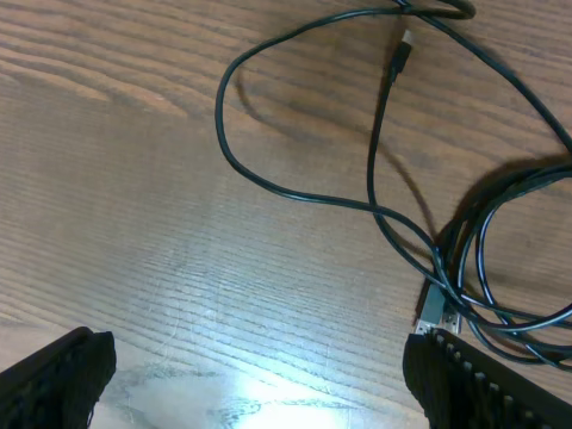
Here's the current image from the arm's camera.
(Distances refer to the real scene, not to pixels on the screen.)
What is the Euclidean distance between point x=7, y=140 and point x=254, y=76?
Answer: Point x=254, y=76 lies at a distance from point x=7, y=140 of about 194 mm.
Range to point x=6, y=286?
Answer: Point x=6, y=286 appears at a camera distance of 285 mm.
Camera-to-point x=7, y=140 range?
Answer: The distance from the camera to point x=7, y=140 is 280 mm.
how far away is point x=58, y=19 from the camera in this shot
Answer: From the look of it, point x=58, y=19 is 276 mm from the camera.
How far back from the lens is point x=53, y=17?
Answer: Point x=53, y=17 sits 276 mm from the camera.
